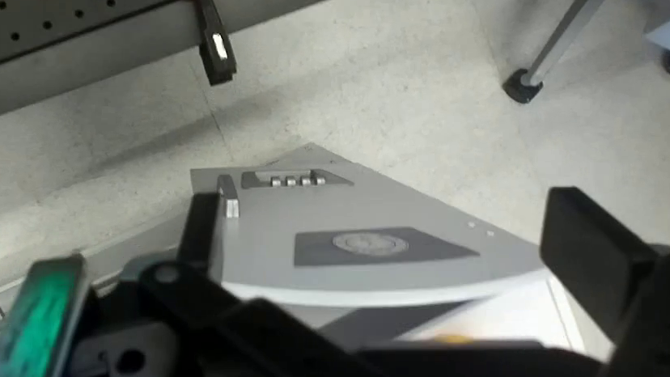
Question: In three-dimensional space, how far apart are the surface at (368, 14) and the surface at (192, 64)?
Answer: 388 millimeters

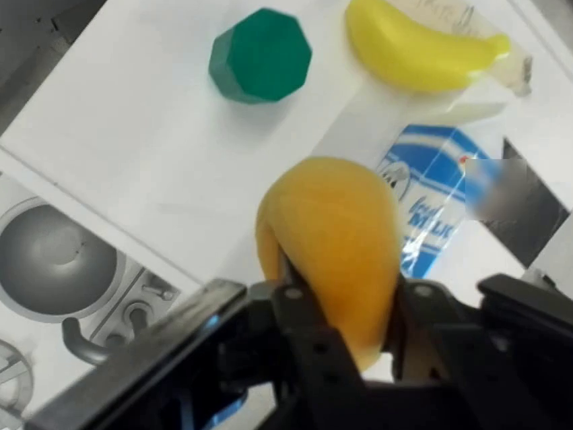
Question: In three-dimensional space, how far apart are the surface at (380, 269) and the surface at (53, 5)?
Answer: 477 millimeters

